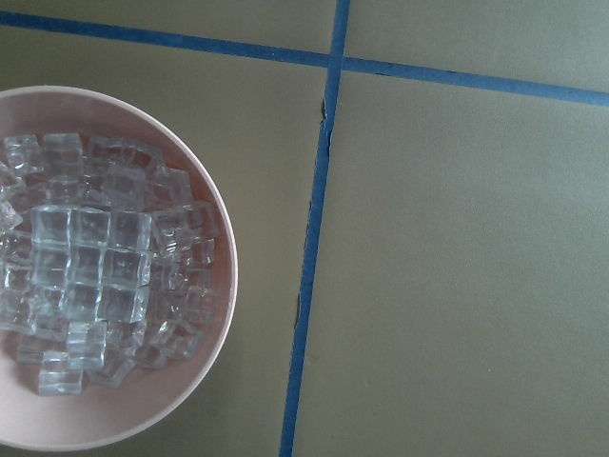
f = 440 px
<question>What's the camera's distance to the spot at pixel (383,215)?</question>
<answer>Estimated at 340 millimeters.</answer>
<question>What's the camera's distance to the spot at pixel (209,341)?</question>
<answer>Estimated at 269 millimeters.</answer>
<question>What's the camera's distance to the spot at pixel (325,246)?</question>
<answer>Estimated at 339 millimeters.</answer>
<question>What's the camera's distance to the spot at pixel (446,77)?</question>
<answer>Estimated at 336 millimeters.</answer>
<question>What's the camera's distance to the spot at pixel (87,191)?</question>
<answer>Estimated at 285 millimeters.</answer>
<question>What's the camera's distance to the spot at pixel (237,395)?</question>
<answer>Estimated at 343 millimeters.</answer>
